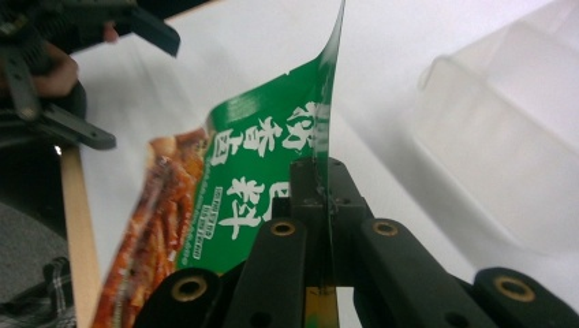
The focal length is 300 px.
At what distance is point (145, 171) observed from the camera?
0.838 ft

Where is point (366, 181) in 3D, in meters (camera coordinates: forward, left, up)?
(0.226, -0.059, -0.013)

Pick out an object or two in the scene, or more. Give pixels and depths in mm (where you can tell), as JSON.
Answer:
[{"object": "thin packet", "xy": [253, 164]}, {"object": "container", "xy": [504, 149], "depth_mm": 160}]

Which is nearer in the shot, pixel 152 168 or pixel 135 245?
pixel 135 245

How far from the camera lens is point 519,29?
0.23 m

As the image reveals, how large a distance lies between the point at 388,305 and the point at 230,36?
13.11 inches

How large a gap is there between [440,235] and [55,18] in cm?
30.4

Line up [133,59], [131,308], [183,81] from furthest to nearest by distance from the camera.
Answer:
[133,59]
[183,81]
[131,308]

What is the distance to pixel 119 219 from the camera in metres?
0.24

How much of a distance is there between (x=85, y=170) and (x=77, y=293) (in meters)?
0.10

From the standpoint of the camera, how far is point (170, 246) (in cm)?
20.0

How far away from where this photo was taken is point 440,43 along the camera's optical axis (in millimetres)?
288

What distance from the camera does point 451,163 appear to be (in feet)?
0.69

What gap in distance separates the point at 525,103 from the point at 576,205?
14.1 cm

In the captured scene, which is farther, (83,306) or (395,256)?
(83,306)

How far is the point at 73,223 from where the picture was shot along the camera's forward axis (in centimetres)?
24.2

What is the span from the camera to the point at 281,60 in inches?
11.77

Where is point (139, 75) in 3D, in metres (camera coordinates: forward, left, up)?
(0.316, 0.159, 0.094)
